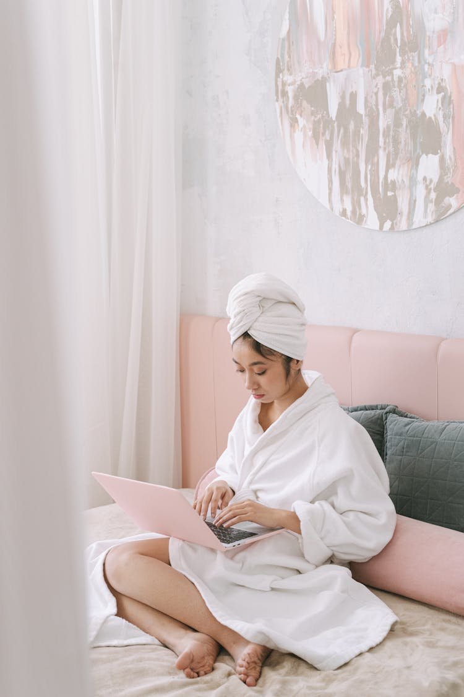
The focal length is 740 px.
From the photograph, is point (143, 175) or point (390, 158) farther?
point (143, 175)

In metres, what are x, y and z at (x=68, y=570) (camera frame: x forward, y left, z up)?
(0.58, 0.13, -0.17)

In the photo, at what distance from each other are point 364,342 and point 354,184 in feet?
1.59

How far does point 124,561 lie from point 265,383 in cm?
53

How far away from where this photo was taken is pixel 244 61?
2605 millimetres

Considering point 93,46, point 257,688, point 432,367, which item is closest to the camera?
point 257,688

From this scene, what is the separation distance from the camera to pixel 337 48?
2.22 m

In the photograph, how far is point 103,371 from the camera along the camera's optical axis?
2.64 m

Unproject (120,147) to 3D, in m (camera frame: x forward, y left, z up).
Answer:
(2.65, 0.40, 0.72)

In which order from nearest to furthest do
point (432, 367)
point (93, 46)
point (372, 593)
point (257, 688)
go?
point (257, 688) < point (372, 593) < point (432, 367) < point (93, 46)

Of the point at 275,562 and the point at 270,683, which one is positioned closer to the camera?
the point at 270,683

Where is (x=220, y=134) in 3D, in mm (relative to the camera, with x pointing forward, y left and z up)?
(2732, 42, 793)

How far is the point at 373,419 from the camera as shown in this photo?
199 cm

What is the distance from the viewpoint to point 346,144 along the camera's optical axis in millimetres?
2236

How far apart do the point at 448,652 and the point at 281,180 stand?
162cm

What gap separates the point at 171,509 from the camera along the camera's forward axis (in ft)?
5.16

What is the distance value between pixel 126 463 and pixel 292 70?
1.48 metres

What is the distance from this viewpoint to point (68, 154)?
1.94ft

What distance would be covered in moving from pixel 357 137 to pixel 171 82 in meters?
0.87

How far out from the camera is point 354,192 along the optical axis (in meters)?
2.23

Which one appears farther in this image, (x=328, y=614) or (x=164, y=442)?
(x=164, y=442)

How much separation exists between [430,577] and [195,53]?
208 cm

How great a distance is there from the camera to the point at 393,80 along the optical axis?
6.85 ft
